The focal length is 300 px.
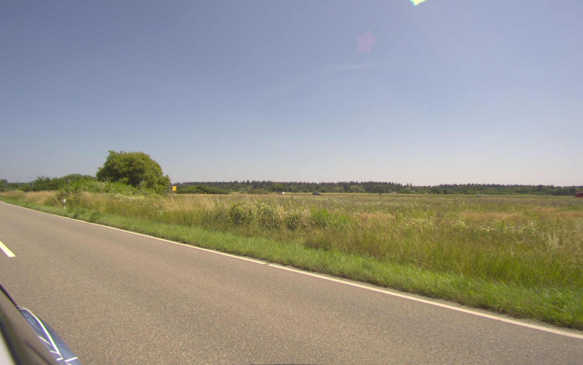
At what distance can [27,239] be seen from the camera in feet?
29.4

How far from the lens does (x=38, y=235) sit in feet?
32.7

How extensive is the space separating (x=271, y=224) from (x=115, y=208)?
42.8 ft

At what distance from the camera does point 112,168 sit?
33503 millimetres

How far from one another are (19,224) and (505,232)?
2011 cm

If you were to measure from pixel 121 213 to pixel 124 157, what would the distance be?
1963 centimetres

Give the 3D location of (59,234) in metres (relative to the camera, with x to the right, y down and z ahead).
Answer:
(-7.70, 1.76, 10.24)

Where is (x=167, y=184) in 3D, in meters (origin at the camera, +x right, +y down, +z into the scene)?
(-14.25, 0.34, 36.03)

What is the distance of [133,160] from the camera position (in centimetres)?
3301

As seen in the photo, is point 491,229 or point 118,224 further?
point 491,229

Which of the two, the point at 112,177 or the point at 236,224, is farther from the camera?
the point at 112,177

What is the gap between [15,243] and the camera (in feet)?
27.2

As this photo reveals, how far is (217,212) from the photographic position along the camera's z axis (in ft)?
39.8

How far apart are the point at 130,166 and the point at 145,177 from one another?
7.94 feet

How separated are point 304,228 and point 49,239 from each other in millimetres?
7873

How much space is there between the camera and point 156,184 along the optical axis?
115 ft

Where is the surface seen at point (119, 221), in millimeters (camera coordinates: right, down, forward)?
(-7639, 1775, 13789)

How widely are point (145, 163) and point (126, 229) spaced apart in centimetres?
2361

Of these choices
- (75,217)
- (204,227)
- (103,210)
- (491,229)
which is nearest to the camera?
(204,227)

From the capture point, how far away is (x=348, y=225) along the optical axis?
33.2 ft

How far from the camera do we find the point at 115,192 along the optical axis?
2597cm

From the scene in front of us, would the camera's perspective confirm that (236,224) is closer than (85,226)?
Yes

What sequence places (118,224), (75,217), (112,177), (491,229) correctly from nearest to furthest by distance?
(118,224)
(491,229)
(75,217)
(112,177)
